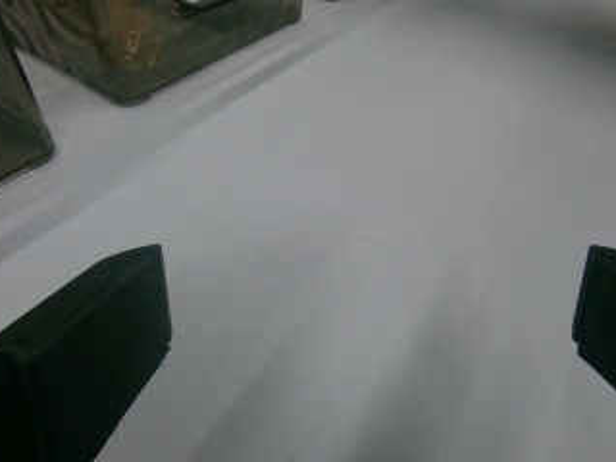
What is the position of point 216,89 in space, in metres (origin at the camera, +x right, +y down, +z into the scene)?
(-0.048, -0.075, 0.223)

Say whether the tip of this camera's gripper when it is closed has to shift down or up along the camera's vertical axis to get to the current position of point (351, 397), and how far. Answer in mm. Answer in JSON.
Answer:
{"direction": "down", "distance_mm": 44}

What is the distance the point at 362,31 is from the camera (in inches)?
11.33

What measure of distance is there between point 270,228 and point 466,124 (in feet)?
0.44

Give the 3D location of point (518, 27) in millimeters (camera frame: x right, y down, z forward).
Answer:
(170, -164, 325)

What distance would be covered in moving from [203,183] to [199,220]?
0.02 metres

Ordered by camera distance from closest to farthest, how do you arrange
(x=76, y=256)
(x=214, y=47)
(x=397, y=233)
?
(x=76, y=256)
(x=397, y=233)
(x=214, y=47)

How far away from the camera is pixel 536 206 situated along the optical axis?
0.19 metres

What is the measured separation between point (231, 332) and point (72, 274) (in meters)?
0.06

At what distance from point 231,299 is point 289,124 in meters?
0.10

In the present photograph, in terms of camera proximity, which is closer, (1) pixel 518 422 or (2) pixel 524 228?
(1) pixel 518 422

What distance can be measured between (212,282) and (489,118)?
18.1 centimetres

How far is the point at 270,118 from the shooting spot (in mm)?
212

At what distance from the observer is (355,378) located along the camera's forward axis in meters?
0.13

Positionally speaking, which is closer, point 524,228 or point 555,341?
point 555,341

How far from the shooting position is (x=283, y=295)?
0.15 m

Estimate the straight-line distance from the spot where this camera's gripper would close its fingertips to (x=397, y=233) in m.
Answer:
0.06

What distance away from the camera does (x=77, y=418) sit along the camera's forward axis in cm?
6.5

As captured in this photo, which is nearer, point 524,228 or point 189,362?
point 189,362

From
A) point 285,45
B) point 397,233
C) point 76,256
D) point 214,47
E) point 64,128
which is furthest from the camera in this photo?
point 285,45

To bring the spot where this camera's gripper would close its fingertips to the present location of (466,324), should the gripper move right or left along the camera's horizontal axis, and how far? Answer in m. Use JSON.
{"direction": "right", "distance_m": 0.039}

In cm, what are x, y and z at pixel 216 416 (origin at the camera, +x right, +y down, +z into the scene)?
(-2.6, 5.2, 11.8)

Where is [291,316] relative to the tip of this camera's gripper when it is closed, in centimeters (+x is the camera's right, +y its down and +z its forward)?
(-2.2, 2.2, 2.9)

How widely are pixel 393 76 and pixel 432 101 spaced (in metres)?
0.03

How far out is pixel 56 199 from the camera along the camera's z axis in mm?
165

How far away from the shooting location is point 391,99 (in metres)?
0.23

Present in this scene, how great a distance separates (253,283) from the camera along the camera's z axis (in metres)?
0.15
